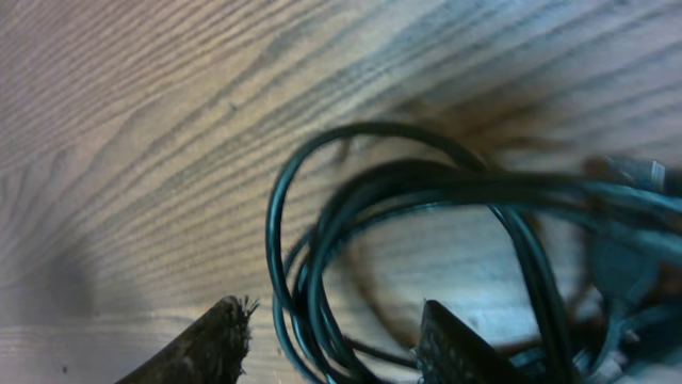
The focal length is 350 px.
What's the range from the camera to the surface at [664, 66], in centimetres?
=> 10.1 cm.
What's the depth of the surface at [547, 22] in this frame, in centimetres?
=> 10.8 cm.
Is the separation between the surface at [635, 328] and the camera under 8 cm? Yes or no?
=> No.
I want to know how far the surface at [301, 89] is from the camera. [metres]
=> 0.147 m.
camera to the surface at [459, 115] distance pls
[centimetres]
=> 12.6 cm.
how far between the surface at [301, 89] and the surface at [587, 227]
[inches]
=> 4.7 in.
